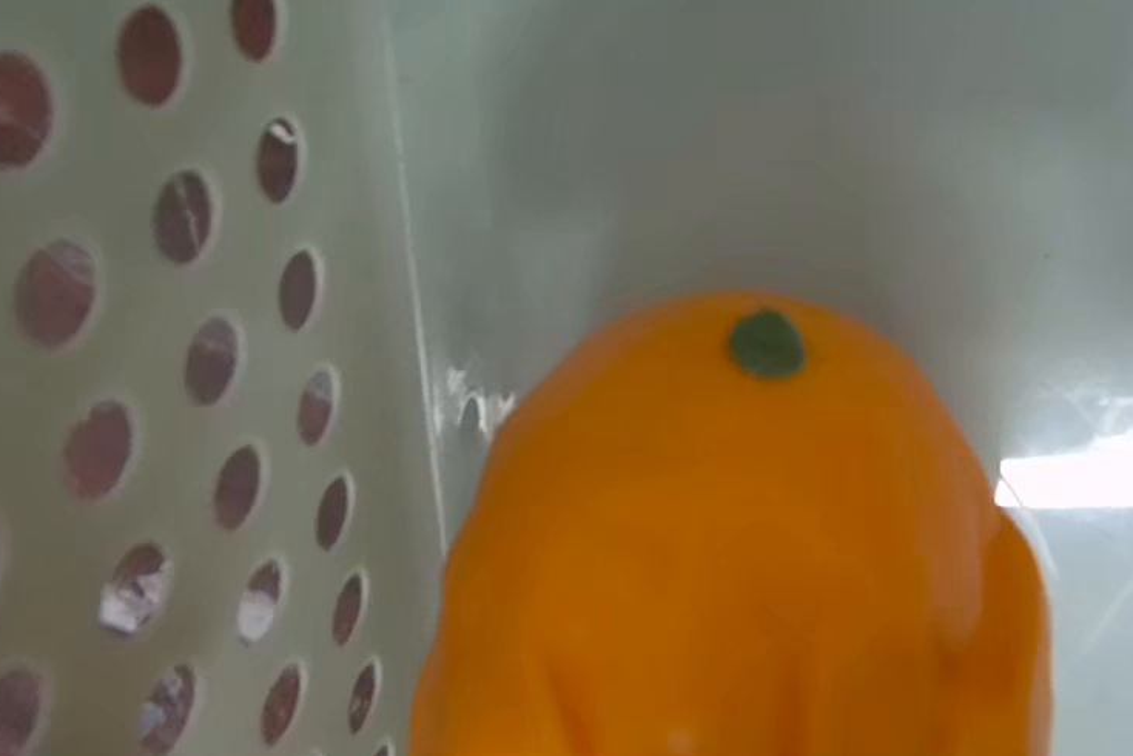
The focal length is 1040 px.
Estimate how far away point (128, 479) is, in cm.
9.8
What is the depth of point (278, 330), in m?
0.12
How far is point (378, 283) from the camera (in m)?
0.13
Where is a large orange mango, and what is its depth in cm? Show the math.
Position in the image: (734, 681)
Endpoints: (413, 733), (1047, 733)
Span in pixels = 1047 - 413 = 634 px
Actual span: about 5.6 cm
Distance from the camera = focal length * actual span / span in pixels = 1040 * 5.6 / 634 = 9.2 cm
